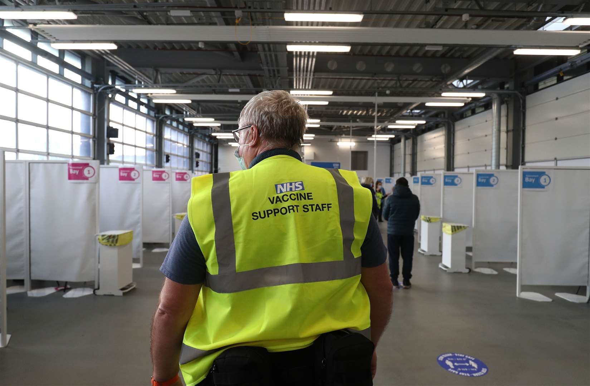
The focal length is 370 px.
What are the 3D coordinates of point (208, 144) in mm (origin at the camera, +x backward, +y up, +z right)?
(-24281, 3223, -5738)

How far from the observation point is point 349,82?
1269cm

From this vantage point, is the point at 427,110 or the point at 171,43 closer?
the point at 171,43

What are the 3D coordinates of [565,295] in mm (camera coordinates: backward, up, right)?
(-5598, -1554, 4110)

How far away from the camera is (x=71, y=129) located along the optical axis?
9953mm

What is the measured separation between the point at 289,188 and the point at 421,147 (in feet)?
63.9

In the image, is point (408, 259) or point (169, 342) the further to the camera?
point (408, 259)

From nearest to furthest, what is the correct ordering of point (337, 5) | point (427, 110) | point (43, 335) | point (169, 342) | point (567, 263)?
point (169, 342), point (43, 335), point (567, 263), point (337, 5), point (427, 110)

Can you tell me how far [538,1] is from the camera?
6754mm

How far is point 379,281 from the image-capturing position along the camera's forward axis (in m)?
1.25

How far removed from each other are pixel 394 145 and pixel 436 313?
19.7 meters

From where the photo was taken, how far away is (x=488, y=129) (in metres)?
12.6

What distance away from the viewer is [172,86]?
11547 mm

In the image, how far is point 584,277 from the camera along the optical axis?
5422mm

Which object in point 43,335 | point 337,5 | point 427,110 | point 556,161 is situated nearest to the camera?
point 43,335

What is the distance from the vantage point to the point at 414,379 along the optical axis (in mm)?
3082

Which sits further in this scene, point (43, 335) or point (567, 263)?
point (567, 263)

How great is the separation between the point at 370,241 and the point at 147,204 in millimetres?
8667

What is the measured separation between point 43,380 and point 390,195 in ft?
16.2

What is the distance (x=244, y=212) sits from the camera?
978 mm

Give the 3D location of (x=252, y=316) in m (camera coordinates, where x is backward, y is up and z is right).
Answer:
(-0.99, -0.33, -0.11)

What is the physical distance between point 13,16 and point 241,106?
9669 millimetres

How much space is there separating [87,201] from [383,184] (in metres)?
14.8
